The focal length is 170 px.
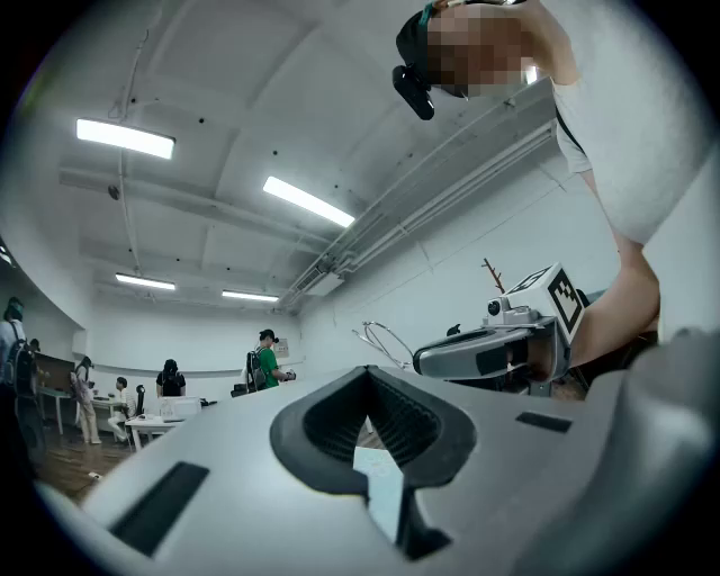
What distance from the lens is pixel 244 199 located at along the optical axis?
2.176 meters

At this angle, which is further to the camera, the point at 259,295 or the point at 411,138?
the point at 259,295

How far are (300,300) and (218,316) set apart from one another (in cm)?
228.9

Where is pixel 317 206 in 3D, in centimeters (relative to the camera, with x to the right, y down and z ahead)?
(-53.7, -93.7, 188.3)

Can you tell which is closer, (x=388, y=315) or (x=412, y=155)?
(x=412, y=155)

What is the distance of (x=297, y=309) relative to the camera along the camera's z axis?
17.096ft

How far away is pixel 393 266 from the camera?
10.893ft

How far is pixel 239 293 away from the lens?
2997 mm

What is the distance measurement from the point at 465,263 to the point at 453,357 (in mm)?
2829

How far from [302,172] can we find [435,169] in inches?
81.12

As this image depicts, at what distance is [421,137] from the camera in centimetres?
205.2

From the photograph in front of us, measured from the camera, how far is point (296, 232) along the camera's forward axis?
112.34 inches

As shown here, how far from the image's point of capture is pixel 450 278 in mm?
2583

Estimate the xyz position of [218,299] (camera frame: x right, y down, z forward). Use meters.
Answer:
(-3.512, 0.357, 3.420)

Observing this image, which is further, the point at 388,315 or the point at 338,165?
the point at 388,315

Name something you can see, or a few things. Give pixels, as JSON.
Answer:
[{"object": "glasses", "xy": [385, 336]}]

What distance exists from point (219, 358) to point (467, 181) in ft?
19.332

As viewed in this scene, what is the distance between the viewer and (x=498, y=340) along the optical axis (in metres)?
0.113
